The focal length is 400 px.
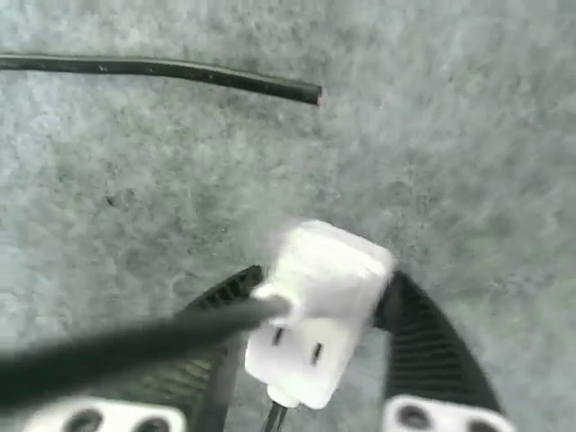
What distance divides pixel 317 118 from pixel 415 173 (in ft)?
0.112

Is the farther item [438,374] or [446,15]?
[446,15]

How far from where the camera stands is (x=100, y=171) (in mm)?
140

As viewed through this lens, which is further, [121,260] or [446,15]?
[121,260]

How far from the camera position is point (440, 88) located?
0.384ft

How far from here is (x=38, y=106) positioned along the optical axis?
0.459ft

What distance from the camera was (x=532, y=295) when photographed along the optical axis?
12.2 centimetres

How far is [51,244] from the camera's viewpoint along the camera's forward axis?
0.147 m

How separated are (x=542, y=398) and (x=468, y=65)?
0.104 m

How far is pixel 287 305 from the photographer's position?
0.106 metres

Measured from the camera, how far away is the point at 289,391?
11.3cm

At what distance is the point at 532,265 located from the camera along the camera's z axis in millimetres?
120

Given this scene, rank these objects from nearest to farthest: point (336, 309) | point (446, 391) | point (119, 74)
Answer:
point (446, 391), point (336, 309), point (119, 74)

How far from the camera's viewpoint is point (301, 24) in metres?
0.121

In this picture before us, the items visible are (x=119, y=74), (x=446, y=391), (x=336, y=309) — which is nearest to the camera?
(x=446, y=391)

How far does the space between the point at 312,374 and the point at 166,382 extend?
42 millimetres

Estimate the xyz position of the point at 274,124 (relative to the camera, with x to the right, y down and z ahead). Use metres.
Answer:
(-0.007, -0.029, 0.127)

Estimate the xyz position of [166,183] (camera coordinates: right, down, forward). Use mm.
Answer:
(-43, -11, 136)

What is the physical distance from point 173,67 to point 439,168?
0.089m

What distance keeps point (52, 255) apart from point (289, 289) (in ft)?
0.313

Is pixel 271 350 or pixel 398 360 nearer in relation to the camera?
pixel 398 360

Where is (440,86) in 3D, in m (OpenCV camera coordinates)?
(0.041, -0.037, 0.117)
